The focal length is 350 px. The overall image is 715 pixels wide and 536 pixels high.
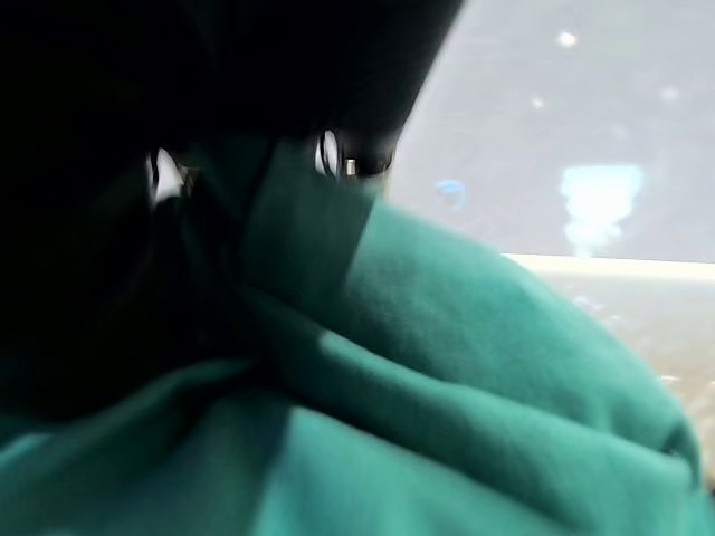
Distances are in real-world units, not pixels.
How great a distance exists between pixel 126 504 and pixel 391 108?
0.07m

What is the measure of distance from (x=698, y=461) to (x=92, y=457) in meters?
0.08

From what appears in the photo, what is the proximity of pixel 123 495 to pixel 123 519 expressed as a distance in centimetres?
1.9

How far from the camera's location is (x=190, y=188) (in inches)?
2.74

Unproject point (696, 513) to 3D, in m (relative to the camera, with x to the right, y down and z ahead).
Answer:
(0.048, 0.031, 0.046)

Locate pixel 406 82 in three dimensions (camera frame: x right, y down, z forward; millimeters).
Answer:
(10, -32, 56)

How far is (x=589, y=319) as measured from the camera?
0.07 metres

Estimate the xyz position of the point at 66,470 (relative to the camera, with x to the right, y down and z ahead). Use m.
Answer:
(-0.031, 0.021, 0.040)

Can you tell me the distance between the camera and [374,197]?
0.07 m

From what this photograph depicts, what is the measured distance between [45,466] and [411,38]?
72 millimetres

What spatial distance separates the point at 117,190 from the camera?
6.3cm

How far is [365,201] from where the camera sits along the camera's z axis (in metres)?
0.06

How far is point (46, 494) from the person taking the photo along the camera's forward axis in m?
0.04

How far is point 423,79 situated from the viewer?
6.3cm

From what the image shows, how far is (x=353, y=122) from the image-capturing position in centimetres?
6.4

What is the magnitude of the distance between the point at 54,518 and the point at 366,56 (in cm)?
8.1

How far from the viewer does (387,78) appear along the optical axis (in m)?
0.05
